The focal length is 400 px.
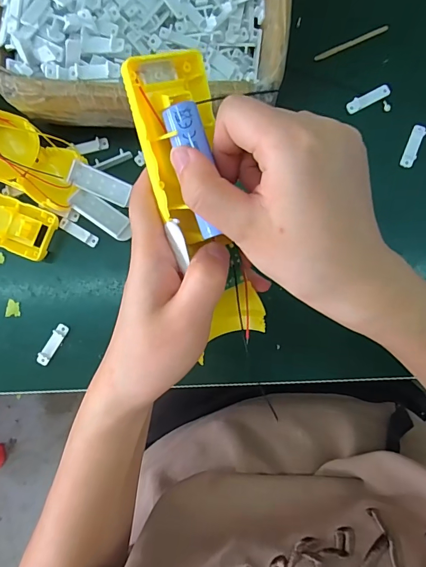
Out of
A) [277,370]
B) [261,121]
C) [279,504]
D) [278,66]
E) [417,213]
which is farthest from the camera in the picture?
[277,370]

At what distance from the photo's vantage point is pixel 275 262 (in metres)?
0.187

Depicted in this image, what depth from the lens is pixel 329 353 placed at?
37.8cm

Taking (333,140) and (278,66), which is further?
(278,66)

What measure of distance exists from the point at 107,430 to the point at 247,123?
18.2 cm

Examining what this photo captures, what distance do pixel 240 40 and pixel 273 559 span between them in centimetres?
36.3

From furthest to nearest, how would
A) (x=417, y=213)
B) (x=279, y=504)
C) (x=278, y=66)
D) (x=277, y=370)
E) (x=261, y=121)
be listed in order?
(x=277, y=370), (x=417, y=213), (x=279, y=504), (x=278, y=66), (x=261, y=121)

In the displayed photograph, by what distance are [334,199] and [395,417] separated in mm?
292

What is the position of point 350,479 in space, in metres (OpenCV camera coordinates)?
(0.113, 0.161, 0.325)

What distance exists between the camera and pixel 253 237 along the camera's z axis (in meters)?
0.183

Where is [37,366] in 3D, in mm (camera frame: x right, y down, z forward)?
(-148, 70, 333)

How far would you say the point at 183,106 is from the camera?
0.189 m

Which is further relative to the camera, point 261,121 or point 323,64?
point 323,64

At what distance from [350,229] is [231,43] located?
214 millimetres

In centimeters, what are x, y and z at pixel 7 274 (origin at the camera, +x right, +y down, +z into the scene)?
(-18.0, -0.8, 34.6)

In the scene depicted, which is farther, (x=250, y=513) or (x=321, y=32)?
(x=321, y=32)

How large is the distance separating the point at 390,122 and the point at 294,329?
0.665 ft

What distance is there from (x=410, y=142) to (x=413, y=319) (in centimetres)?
21.3

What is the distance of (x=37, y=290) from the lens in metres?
0.344

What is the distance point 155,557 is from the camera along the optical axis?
0.262m

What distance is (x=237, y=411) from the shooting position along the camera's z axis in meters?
0.388

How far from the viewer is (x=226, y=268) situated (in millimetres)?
206

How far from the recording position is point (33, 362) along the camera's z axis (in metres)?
0.333
